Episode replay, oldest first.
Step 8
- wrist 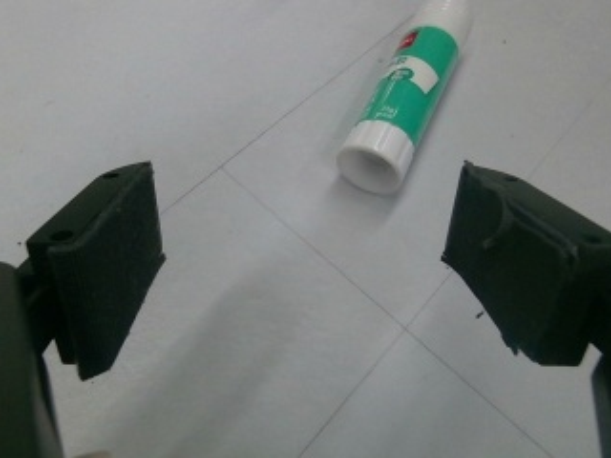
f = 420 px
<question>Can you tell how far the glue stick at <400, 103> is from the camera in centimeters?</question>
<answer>15.3 cm</answer>
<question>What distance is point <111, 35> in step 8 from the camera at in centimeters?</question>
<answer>19.6 cm</answer>
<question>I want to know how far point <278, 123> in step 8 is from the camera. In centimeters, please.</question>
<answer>17.8 cm</answer>
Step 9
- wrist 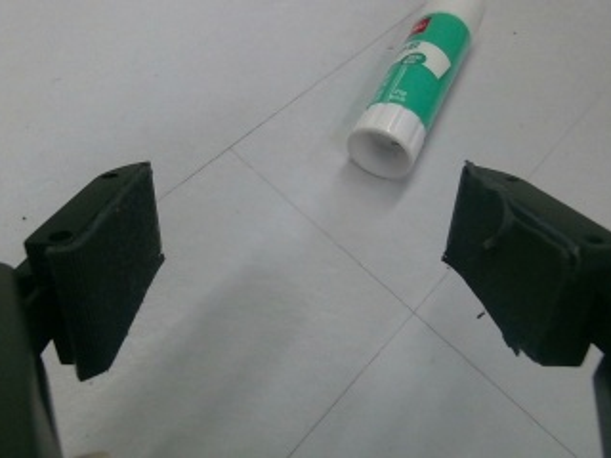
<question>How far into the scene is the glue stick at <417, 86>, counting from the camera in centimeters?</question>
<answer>15.3 cm</answer>
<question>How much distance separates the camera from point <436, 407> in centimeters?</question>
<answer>13.0 cm</answer>
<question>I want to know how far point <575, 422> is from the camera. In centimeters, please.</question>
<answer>13.2 cm</answer>
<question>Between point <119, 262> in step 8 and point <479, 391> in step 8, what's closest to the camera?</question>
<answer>point <119, 262> in step 8</answer>
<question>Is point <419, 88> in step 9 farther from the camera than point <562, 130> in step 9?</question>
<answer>no</answer>
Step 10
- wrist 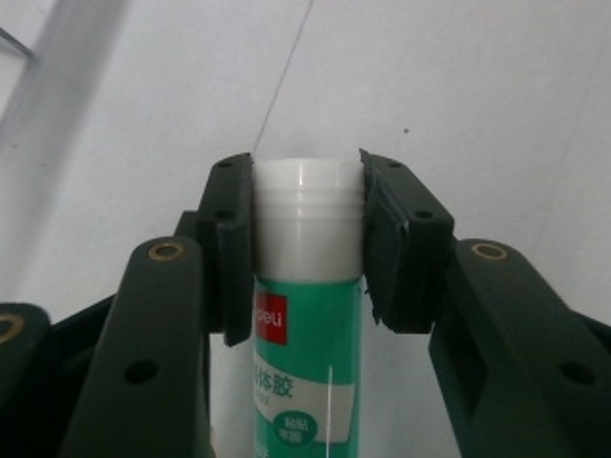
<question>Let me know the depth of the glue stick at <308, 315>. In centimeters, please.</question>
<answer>8.4 cm</answer>
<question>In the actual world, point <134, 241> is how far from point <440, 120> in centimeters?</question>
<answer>10.5 cm</answer>
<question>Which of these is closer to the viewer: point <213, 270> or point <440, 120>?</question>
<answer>point <213, 270></answer>
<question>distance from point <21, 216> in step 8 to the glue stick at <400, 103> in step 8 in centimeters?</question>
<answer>14.8 cm</answer>
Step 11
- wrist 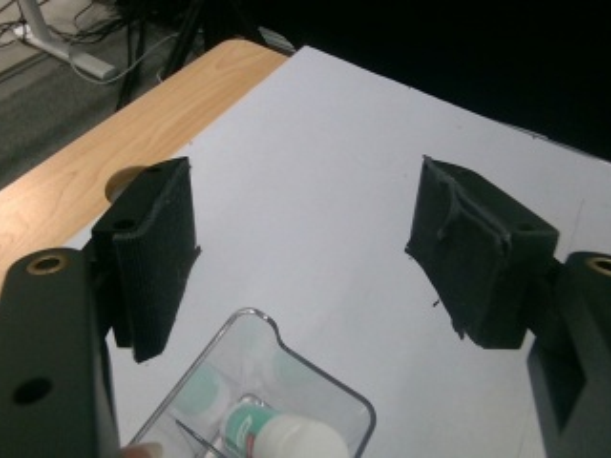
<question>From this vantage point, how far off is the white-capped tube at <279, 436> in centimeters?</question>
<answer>13.4 cm</answer>
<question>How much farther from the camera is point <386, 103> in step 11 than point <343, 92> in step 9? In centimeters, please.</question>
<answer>22.6 cm</answer>
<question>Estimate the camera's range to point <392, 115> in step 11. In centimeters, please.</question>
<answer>39.9 cm</answer>
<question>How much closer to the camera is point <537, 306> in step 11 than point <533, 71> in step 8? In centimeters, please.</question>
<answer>11.7 cm</answer>
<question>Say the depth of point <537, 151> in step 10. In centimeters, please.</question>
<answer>13.5 cm</answer>
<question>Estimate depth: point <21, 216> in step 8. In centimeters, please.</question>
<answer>15.0 cm</answer>
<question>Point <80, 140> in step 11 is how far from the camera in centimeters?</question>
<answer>35.9 cm</answer>
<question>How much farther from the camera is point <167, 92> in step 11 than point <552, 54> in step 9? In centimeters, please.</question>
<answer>21.3 cm</answer>
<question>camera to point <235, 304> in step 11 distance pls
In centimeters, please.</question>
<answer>26.2 cm</answer>
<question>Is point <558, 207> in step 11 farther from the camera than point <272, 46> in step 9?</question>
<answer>yes</answer>
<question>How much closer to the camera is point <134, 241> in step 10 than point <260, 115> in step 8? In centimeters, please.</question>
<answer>4.9 cm</answer>
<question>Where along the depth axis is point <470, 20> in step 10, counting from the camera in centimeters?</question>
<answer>13.9 cm</answer>
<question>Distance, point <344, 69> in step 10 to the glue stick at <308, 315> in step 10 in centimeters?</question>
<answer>8.8 cm</answer>
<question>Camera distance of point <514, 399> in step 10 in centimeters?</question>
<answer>5.6 cm</answer>
